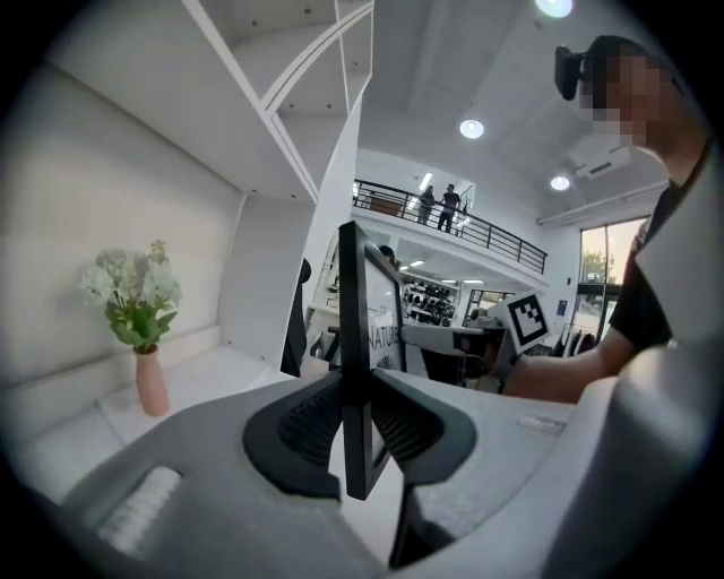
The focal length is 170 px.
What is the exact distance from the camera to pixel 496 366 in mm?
156

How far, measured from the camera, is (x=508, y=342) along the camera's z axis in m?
0.156

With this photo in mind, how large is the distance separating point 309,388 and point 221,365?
0.486 meters

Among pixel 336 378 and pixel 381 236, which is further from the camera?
pixel 381 236

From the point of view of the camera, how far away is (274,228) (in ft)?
1.426

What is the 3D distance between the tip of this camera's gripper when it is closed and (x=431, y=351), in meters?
0.122

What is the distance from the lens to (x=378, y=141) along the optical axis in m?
3.812

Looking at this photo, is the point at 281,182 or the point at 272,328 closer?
the point at 281,182

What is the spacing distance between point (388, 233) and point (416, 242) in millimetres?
764

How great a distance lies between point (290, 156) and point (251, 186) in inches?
8.30

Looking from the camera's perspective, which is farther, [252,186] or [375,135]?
[375,135]

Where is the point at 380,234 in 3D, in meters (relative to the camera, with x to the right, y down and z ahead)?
(0.566, -1.444, 4.332)

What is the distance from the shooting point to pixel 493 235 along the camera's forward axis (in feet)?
13.234

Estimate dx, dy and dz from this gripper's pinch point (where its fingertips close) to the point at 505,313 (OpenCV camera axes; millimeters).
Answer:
(167, -24, 58)

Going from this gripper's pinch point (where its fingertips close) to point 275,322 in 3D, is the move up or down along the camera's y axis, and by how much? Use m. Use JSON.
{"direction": "down", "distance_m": 0.040}

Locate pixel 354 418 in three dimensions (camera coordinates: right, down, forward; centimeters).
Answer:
(-0.3, 9.1, 10.4)

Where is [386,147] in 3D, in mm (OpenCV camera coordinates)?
(754, -3932, 3894)

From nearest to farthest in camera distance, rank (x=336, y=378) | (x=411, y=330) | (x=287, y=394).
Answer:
1. (x=287, y=394)
2. (x=336, y=378)
3. (x=411, y=330)

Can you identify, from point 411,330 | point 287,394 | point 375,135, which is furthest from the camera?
point 375,135

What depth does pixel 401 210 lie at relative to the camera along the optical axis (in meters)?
4.258

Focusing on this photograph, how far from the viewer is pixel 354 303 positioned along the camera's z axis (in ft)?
0.381

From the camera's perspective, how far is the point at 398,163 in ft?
13.674

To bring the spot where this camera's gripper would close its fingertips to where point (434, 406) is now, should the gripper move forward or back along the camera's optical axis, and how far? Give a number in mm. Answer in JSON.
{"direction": "back", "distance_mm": 46}

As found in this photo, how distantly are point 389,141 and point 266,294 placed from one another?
530.6 cm

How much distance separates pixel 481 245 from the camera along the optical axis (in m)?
3.985

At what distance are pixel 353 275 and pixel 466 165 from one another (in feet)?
18.494

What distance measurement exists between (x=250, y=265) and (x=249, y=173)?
247mm
